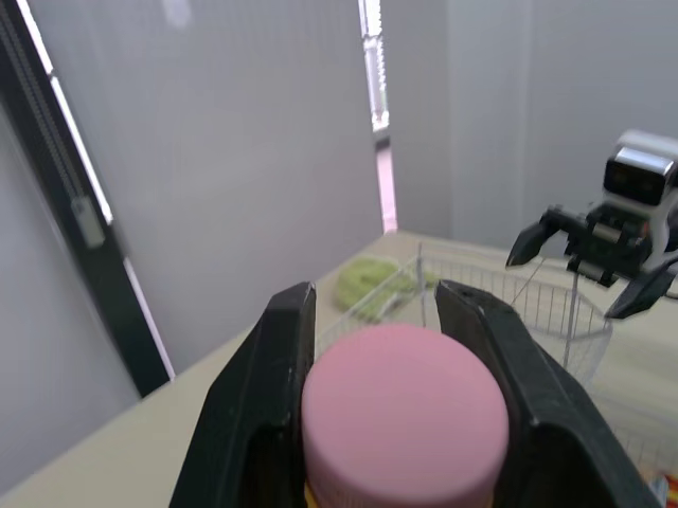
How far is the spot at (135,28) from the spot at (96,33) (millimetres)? 61mm.
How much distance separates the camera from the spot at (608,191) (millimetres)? 292mm.
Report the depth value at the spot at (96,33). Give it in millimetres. 618mm.
